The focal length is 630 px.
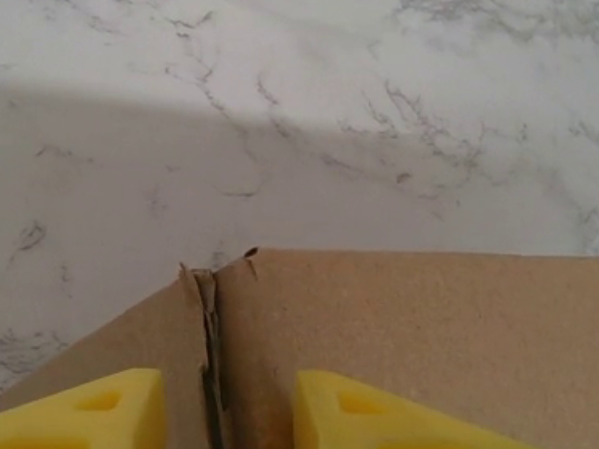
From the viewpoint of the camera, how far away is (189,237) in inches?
11.06

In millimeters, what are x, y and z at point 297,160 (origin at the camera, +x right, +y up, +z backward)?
(-2, 34, -336)

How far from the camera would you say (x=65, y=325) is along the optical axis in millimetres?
235

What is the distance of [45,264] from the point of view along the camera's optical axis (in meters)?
0.24

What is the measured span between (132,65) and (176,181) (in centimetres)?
5.9

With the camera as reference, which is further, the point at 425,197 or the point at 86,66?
the point at 425,197

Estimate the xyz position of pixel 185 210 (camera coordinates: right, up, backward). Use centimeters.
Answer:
(-5.2, 0.7, -28.4)

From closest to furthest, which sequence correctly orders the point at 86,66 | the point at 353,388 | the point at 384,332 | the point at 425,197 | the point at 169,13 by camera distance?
the point at 353,388, the point at 384,332, the point at 86,66, the point at 169,13, the point at 425,197

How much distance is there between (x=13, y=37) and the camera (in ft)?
0.83

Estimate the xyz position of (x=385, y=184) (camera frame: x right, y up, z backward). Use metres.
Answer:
(0.049, 0.024, -0.374)

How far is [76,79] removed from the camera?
267 millimetres

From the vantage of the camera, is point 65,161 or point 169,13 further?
point 169,13

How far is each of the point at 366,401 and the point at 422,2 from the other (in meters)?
0.42

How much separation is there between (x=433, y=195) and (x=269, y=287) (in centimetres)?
29.8

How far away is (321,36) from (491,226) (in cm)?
16.7

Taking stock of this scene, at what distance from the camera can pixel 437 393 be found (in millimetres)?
133

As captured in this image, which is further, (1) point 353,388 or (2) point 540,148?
(2) point 540,148

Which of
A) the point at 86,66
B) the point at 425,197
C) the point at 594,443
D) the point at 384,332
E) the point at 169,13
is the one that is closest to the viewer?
the point at 384,332

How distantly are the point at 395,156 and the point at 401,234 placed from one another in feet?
0.16

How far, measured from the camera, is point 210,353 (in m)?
0.11

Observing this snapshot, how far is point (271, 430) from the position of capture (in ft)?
0.34

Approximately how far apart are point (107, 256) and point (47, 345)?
0.143 ft

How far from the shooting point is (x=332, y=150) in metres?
0.35
